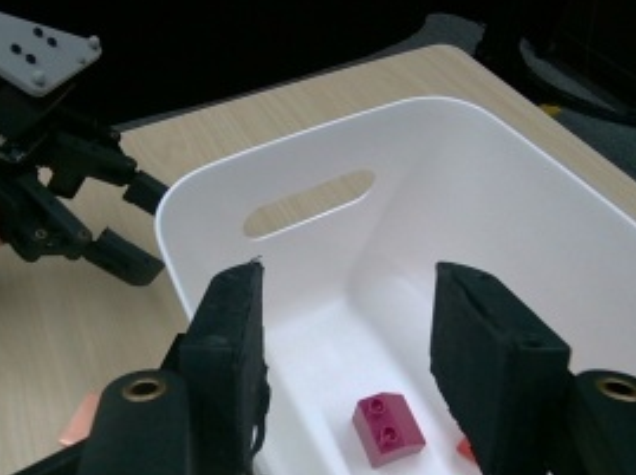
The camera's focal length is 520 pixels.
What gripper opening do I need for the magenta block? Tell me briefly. I'd put it at 1.3 inches.
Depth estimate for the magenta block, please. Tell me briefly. Roughly 10.8 inches from the viewpoint.
